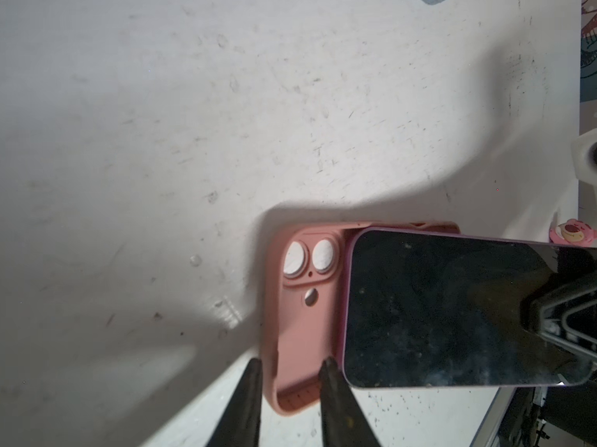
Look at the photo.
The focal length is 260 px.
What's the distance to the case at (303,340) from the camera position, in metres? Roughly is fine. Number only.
0.12
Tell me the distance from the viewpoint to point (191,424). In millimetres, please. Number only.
95
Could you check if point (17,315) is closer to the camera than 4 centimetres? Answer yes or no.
no
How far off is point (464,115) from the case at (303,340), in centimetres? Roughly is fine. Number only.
18
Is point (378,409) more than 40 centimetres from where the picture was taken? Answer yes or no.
no
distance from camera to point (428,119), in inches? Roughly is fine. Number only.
6
